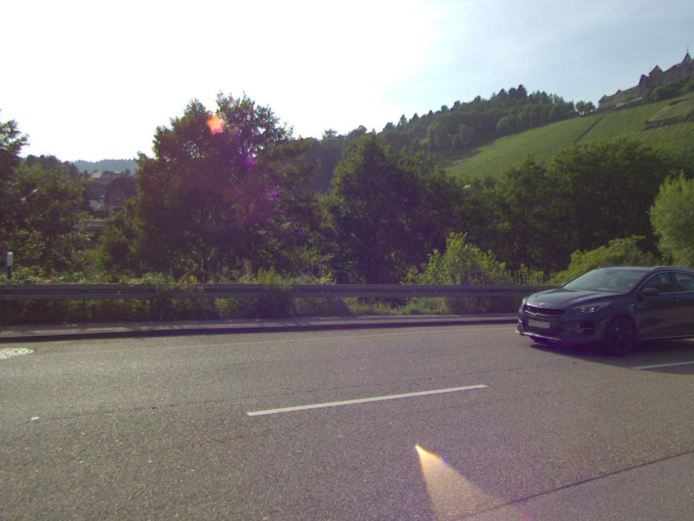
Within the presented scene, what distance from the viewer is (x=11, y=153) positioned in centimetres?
2385

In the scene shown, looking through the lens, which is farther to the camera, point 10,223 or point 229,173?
point 229,173

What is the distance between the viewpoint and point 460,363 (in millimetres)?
7828

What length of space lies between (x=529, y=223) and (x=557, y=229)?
322cm

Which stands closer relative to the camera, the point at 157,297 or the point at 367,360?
the point at 367,360

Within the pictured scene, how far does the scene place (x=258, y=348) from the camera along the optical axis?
27.4 ft

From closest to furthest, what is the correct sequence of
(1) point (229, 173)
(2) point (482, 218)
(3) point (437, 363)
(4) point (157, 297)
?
1. (3) point (437, 363)
2. (4) point (157, 297)
3. (1) point (229, 173)
4. (2) point (482, 218)

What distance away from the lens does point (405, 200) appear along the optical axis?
37387mm

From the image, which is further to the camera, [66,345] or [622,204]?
[622,204]

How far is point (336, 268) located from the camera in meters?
37.7

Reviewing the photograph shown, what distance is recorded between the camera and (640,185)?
6293 cm

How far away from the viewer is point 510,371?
7.44m

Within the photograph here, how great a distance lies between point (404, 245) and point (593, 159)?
32.6 m

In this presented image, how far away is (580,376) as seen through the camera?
7268 millimetres

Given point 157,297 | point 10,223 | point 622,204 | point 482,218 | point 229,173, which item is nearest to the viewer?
point 157,297

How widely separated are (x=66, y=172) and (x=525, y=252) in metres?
45.3

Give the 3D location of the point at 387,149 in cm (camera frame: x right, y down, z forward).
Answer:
(337, -902, 4692)

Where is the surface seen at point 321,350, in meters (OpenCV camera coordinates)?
(-0.40, 1.34, 8.45)

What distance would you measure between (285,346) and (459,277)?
8221 mm

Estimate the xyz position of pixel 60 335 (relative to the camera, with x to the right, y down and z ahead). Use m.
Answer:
(-4.82, 1.22, 9.00)

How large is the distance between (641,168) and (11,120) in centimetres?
6277

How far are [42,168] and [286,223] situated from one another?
16.7 m

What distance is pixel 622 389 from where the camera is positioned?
6619 millimetres
